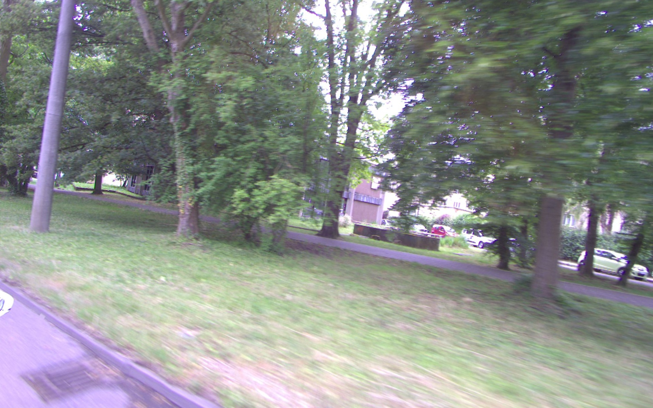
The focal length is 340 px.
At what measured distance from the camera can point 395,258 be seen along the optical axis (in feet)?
37.8

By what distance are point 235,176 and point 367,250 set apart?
6.02 m

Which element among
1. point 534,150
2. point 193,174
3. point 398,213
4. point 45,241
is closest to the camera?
point 534,150

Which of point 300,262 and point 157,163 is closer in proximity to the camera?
point 300,262

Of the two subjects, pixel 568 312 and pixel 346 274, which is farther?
pixel 346 274

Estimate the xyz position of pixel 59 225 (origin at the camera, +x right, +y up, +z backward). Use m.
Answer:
(-7.98, -0.37, -9.98)

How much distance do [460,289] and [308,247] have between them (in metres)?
6.19

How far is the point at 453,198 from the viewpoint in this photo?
563 cm

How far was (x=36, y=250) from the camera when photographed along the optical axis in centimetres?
599

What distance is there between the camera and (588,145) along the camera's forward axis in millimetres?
4501

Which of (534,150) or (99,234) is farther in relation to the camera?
(99,234)

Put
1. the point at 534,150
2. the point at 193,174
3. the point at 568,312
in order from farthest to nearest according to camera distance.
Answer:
the point at 193,174
the point at 568,312
the point at 534,150

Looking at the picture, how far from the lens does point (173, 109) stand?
910 cm

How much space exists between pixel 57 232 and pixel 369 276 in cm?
794

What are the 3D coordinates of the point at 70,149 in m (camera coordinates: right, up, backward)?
(-9.95, 2.38, -12.95)

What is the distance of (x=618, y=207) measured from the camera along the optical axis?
14.1 ft

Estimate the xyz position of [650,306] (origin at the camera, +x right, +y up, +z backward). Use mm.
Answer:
(8151, -2274, -8490)

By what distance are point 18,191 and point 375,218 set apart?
30265mm

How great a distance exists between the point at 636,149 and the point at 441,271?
6.58 metres

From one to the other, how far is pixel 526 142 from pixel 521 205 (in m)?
0.89

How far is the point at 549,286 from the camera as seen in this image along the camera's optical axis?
22.7ft

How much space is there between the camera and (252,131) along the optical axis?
8.74 meters

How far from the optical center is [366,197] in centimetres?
3695
